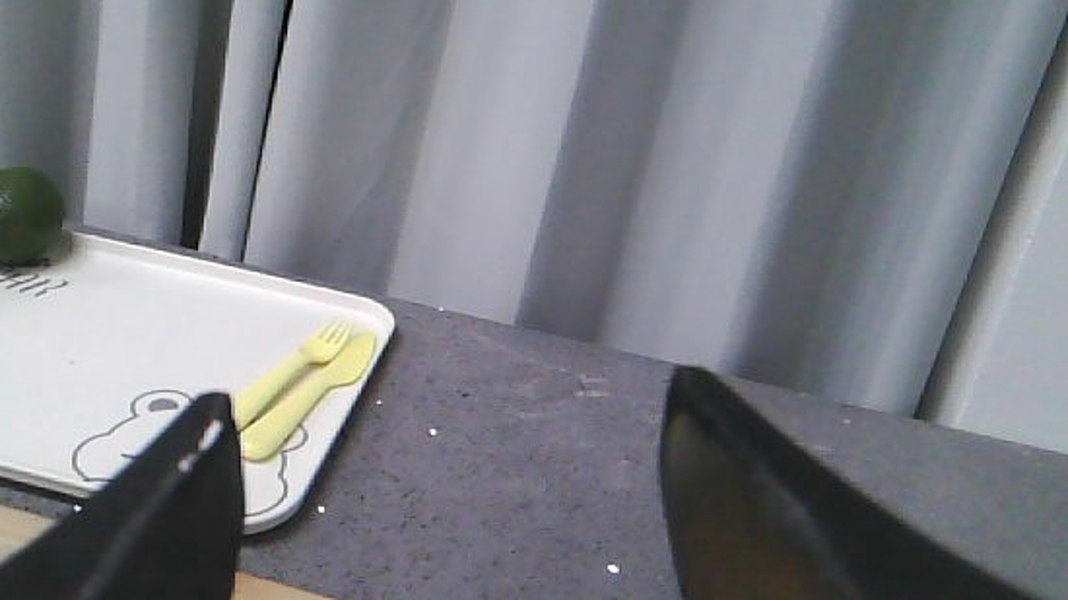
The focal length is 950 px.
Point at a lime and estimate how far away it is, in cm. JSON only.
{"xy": [12, 206], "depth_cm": 65.4}
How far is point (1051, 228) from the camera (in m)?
0.628
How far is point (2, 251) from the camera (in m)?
0.658
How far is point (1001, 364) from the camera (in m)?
0.662
